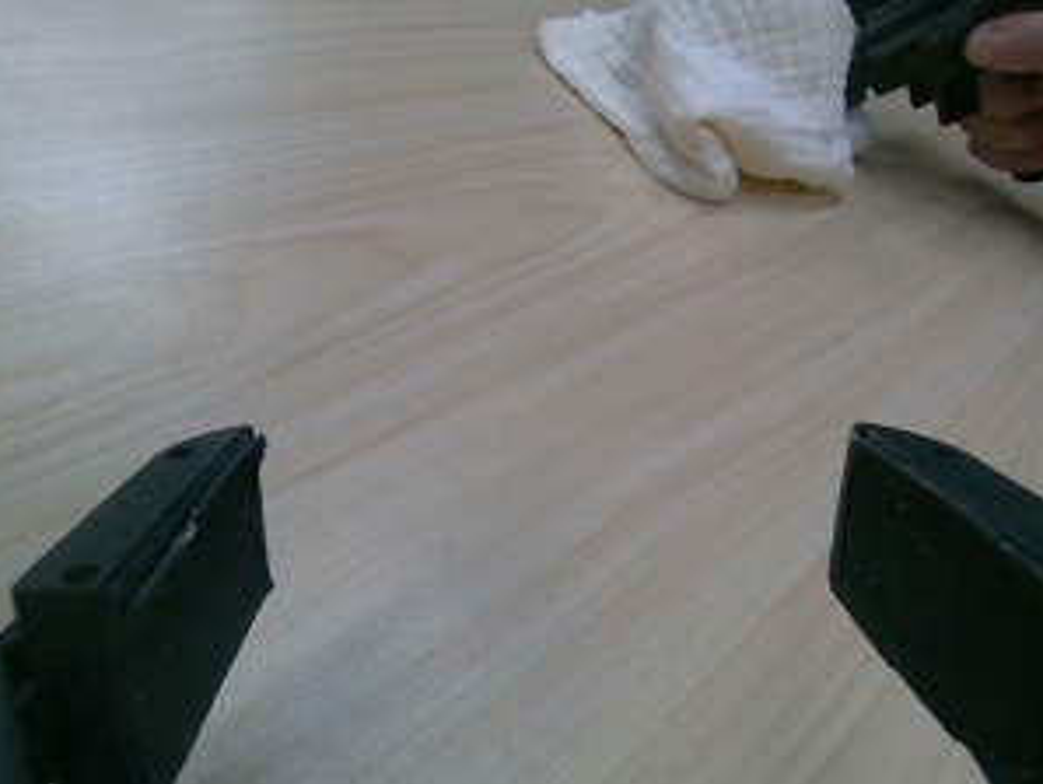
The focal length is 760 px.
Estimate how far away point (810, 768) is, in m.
0.157
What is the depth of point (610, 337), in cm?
23.0
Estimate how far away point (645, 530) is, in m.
0.185
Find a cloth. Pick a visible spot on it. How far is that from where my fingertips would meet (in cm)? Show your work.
Where the fingertips would meet: pixel (540, 470), depth ≈ 11.4 cm
Cloth: pixel (715, 89), depth ≈ 30.3 cm
Ahead = object depth - fingertip depth = 30.3 - 11.4 = 18.9 cm
Right of the fingertips ≈ 8.6 cm
Down from the fingertips ≈ -14.0 cm
Total distance = sqrt(ahead^2 + right^2 + down^2) = sqrt(18.9^2 + 8.6^2 + (-14.0)^2) = 25.0 cm
